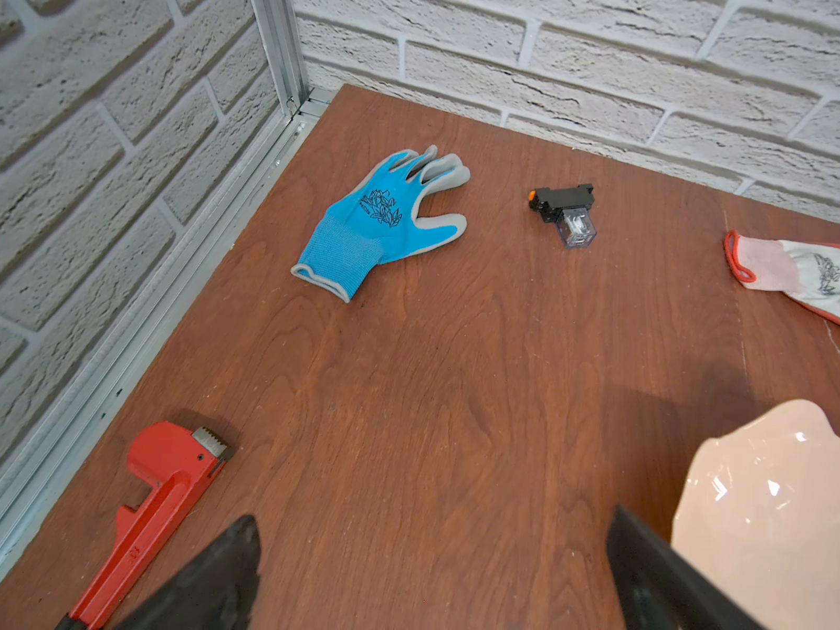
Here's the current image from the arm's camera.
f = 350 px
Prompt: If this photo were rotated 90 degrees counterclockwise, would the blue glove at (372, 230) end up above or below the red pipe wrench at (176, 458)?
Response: Above

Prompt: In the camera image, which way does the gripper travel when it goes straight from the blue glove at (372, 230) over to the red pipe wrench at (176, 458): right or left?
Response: Left

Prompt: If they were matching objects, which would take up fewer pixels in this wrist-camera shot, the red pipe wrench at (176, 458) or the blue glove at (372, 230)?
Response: The blue glove

